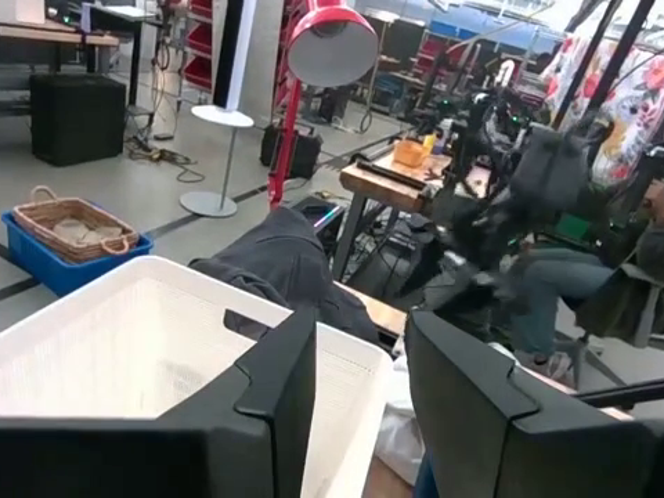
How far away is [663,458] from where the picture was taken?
0.118ft

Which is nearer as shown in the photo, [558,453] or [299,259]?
[558,453]

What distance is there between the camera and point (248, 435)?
0.05 metres

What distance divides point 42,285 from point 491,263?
2089mm

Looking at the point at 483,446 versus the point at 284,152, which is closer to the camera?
the point at 483,446

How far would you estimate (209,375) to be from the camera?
18.55 inches

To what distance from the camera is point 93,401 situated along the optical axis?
1.434 ft

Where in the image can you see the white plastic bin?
[129,345]

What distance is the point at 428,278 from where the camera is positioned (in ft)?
1.85

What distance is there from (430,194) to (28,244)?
1.76 m

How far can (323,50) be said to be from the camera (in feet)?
1.94

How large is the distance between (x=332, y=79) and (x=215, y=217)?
243.0 centimetres

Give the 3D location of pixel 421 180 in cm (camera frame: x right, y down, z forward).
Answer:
(37.1, -28.6, 187.8)

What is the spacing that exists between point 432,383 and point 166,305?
16.87 inches

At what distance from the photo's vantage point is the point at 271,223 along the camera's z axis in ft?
2.50

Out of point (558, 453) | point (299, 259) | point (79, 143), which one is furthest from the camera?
point (79, 143)

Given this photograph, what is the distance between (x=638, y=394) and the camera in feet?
2.06

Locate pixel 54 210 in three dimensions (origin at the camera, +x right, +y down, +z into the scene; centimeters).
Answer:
(-135.2, -18.6, 214.9)
